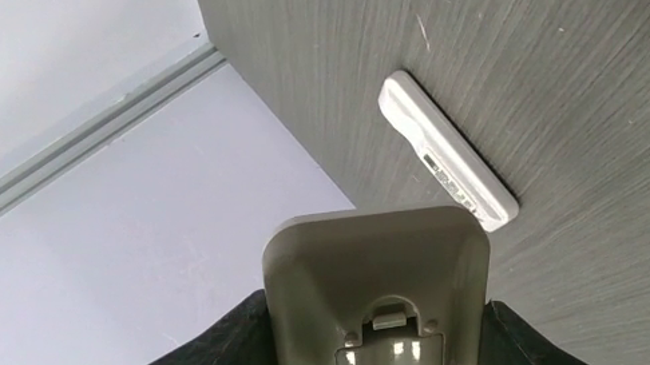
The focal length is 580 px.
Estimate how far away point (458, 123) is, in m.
0.394
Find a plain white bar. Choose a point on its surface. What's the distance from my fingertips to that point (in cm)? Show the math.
Where the fingertips would meet: at (382, 311), depth: about 14.9 cm
Plain white bar: at (447, 150), depth: about 40.1 cm
Forward = object depth - fingertip depth = 40.1 - 14.9 = 25.2 cm
Right of the fingertips: about 4.0 cm
Down from the fingertips: about -8.3 cm
Total distance = sqrt(forward^2 + right^2 + down^2) = sqrt(25.2^2 + 4.0^2 + (-8.3)^2) = 26.8 cm
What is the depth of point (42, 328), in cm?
75.7
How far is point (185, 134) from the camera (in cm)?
84.0
